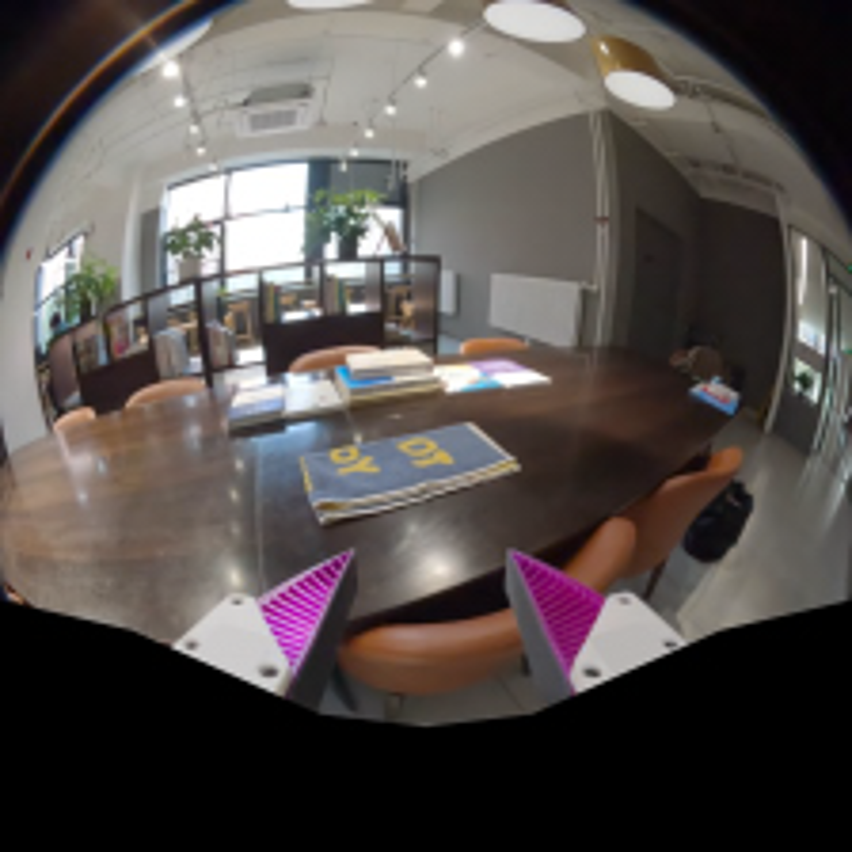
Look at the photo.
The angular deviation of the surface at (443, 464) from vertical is 87 degrees.
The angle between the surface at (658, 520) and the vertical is 0 degrees.
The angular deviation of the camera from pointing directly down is 63 degrees.
